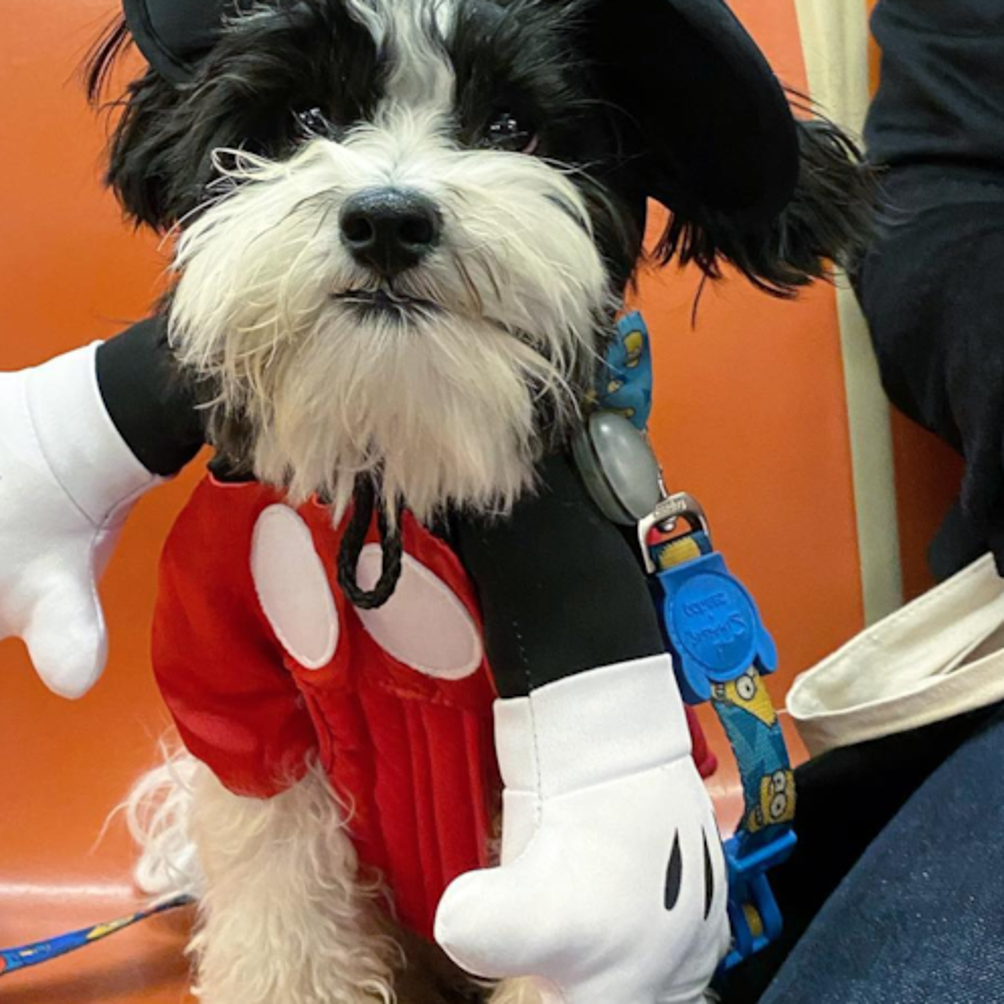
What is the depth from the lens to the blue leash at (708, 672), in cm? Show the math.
Edge pixels: (620, 315), (778, 935)
True size across the line of sight: about 28.5 cm
Apparent size = sqrt((778 - 620)^2 + (935 - 315)^2) = 640 px
Focal length: about 1550 px
Distance = focal length * true size / apparent size = 1550 * 28.5 / 640 = 69.0 cm
